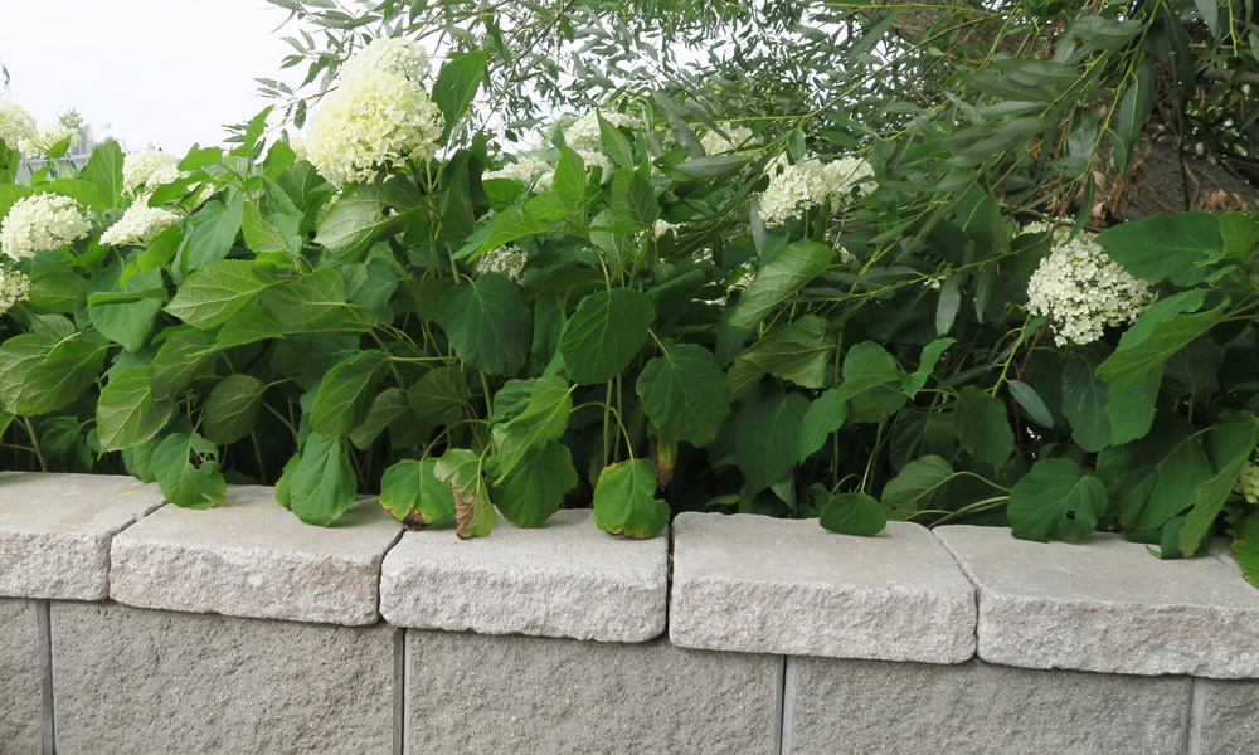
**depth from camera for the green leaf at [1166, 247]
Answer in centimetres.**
Roughly 126.1 centimetres.

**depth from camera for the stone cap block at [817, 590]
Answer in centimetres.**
Roughly 122.8 centimetres.

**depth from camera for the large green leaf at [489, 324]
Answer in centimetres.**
Roughly 135.8 centimetres.

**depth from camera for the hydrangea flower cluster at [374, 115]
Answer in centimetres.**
Roughly 124.4 centimetres.

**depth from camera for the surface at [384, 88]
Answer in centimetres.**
Roughly 124.3 centimetres.

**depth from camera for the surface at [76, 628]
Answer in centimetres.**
Roughly 138.8 centimetres.

